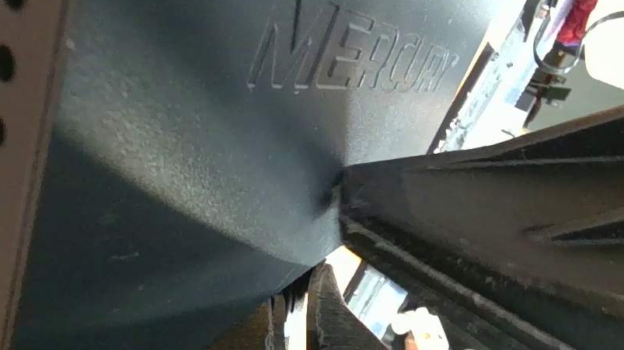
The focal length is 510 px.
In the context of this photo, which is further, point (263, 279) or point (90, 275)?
point (263, 279)

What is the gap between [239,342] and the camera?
3.35 inches

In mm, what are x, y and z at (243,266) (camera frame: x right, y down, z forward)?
(-12, 16, 88)

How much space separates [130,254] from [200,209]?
0.038 feet

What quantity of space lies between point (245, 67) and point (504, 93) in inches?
20.60

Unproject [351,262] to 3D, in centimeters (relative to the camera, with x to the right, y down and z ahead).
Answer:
(2.4, 5.4, 30.4)

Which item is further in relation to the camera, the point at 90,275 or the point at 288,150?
the point at 288,150

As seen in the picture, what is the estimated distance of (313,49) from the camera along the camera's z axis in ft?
0.243

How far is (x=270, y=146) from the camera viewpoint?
7.6cm

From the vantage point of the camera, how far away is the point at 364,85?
95mm

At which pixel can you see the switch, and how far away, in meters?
[182,139], 0.059 meters

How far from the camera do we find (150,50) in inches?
1.94

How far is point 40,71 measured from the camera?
43 millimetres

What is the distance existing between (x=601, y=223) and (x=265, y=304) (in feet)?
0.214

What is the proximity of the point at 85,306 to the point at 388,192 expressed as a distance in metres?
0.053

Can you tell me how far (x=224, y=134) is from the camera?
66mm

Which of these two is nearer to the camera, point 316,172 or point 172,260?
point 172,260

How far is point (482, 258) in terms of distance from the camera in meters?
0.076
